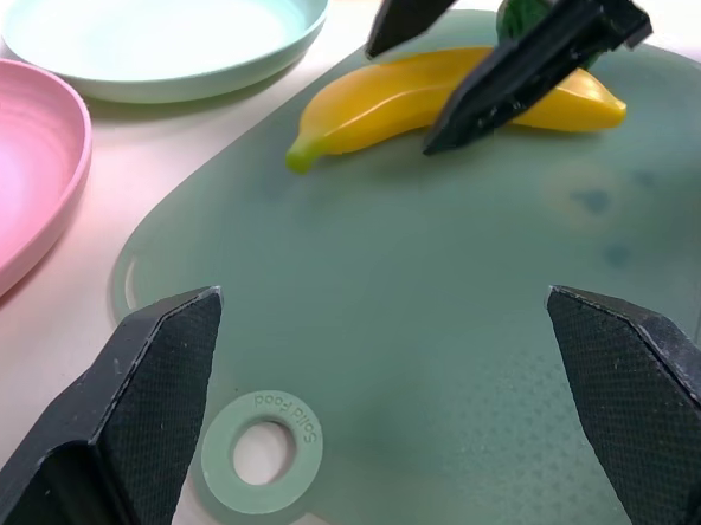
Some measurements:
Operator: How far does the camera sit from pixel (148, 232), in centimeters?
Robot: 19.6 cm.
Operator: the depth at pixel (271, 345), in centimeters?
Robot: 16.1 cm.
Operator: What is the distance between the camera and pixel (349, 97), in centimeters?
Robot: Somewhere near 20.7 cm.
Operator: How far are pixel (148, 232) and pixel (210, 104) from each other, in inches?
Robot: About 3.8 in apart.
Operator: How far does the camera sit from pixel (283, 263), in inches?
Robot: Depth: 7.2 in.
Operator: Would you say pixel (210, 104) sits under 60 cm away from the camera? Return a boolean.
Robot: True
